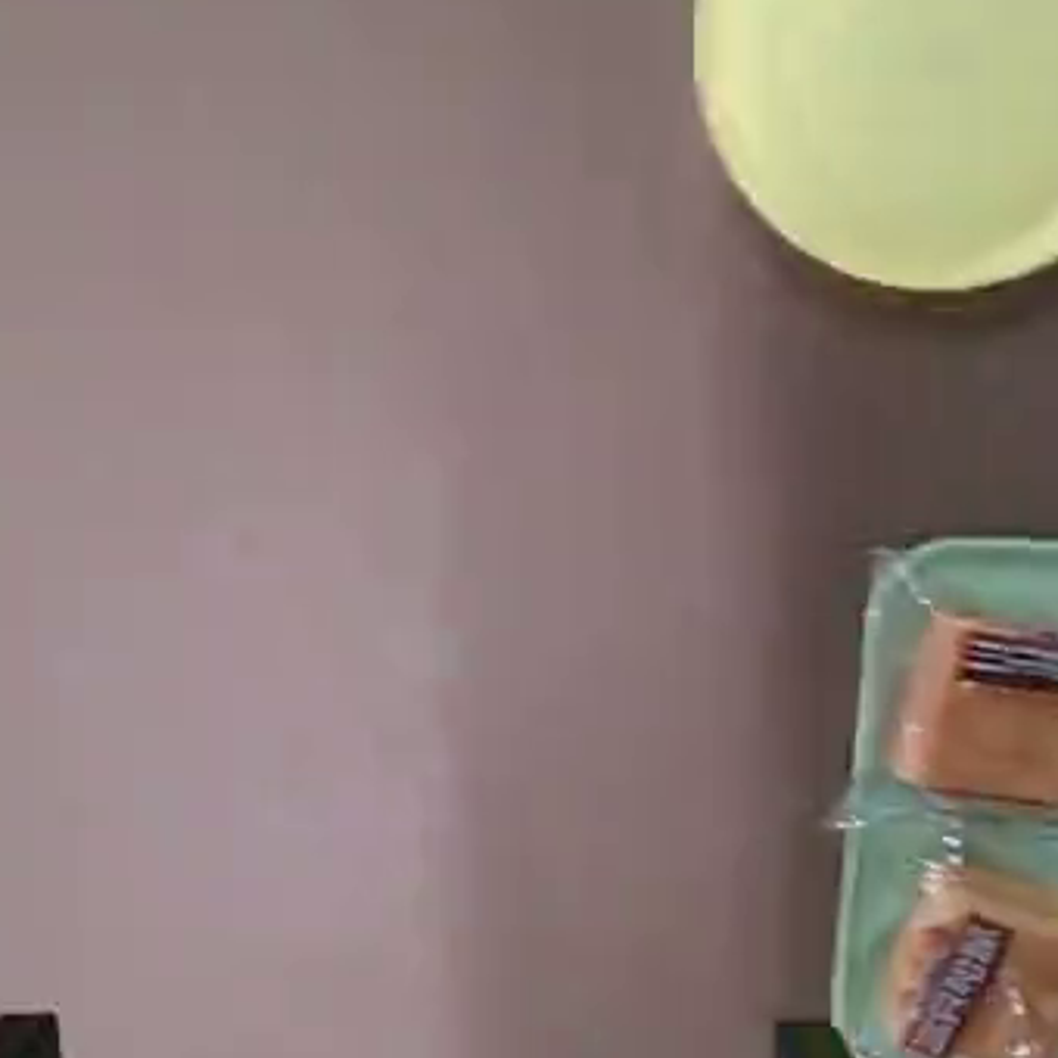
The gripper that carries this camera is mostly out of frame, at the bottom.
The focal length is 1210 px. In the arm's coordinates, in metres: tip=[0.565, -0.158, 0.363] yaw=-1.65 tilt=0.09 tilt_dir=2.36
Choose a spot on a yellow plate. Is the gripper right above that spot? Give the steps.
Yellow plate: pixel (950, 70)
Where the gripper would land: (533, 597)
Error right in the picture ≈ 0.159 m
Error up in the picture ≈ 0.203 m
Picture right, in the arm's axes = (cos(yaw), sin(yaw)) = (cos(-1.65), sin(-1.65)) = (-0.079, -0.997)
Picture up, in the arm's axes = (-sin(yaw), cos(yaw)) = (0.997, -0.079)
Move = error right * picture right + error up * picture up = 0.159 * (-0.079, -0.997) + 0.203 * (0.997, -0.079) = (0.190, -0.175) m
Target = tip + move = (0.565, -0.158) + (0.190, -0.175) = (0.755, -0.333) m
Distance to move = sqrt(0.190^2 + (-0.175)^2) = 0.258 m
Lined up (within 0.02 m)? 0.258 >= 0.02, so no
